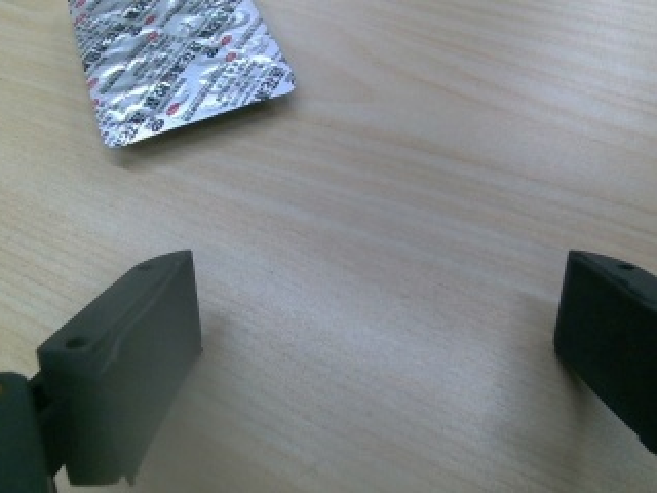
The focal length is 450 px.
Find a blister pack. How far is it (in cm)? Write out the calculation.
Location: (177, 62)
Opposite edges: (88, 76), (265, 25)
Apparent size = √((265 − 88)² + (76 − 25)²) = 184 px
Physical size ≈ 5.7 cm
Distance from the camera = focal length × physical size ÷ apparent size = 450 × 5.7 ÷ 184 = 13.9 cm
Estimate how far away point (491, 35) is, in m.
0.158
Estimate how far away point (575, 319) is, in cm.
8.4
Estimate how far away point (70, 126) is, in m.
0.137
